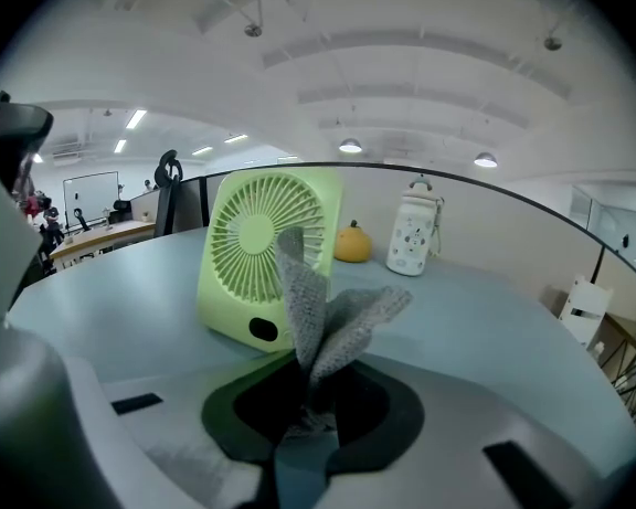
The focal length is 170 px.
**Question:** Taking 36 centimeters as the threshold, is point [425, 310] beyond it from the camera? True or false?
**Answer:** False.

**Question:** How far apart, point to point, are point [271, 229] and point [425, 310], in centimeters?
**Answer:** It comes to 21.5 centimeters.

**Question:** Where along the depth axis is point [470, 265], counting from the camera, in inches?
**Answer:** Depth: 15.2 inches.

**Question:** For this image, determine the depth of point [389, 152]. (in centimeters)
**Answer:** It's 492.8 centimeters away.

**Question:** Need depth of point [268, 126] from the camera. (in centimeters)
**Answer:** The camera is 310.0 centimeters from point [268, 126].

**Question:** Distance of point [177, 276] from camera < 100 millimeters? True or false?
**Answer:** False.

